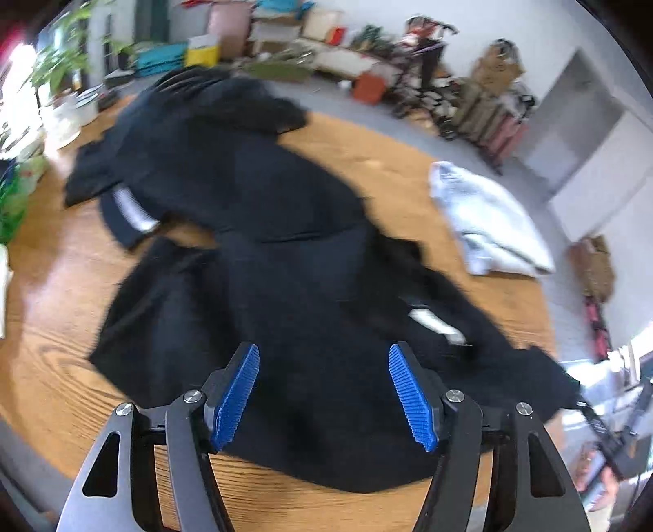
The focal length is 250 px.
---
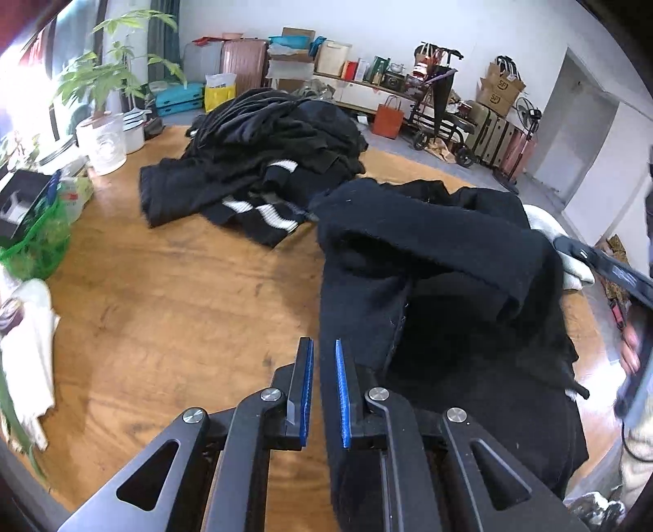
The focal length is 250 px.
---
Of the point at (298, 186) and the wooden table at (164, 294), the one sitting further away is the point at (298, 186).
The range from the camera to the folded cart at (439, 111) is 157.3 cm.
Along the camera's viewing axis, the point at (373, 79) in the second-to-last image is 148.7 cm out.
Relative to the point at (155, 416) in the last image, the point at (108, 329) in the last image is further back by 2.9 cm.
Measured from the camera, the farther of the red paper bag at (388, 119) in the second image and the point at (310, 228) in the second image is the red paper bag at (388, 119) in the second image.
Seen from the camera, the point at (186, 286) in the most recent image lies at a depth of 21.3 cm.
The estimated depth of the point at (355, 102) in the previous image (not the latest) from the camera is 162.5 cm.
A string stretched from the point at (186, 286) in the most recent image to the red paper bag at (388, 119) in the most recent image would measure 213.4 cm.
